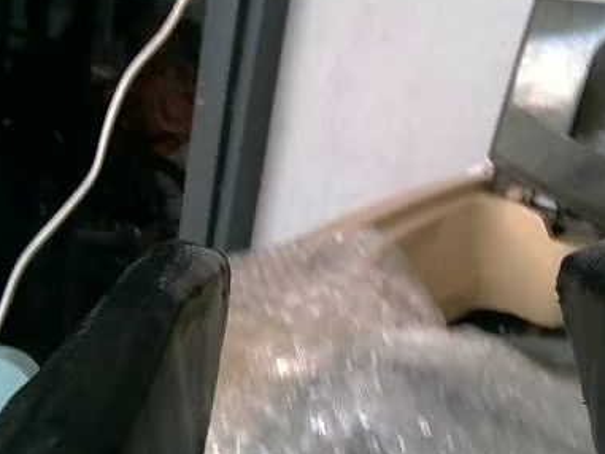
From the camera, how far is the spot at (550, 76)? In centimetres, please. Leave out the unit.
46.7

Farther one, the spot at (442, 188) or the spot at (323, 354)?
spot at (442, 188)

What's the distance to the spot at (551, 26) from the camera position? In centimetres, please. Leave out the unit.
47.3

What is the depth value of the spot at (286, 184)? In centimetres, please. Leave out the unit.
82.3

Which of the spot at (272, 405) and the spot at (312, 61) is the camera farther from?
spot at (312, 61)

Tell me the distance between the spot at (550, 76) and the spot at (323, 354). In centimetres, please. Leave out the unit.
34.1

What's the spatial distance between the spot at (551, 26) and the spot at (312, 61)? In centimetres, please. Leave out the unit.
34.7

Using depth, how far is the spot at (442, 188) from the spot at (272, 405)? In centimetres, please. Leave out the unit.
27.0

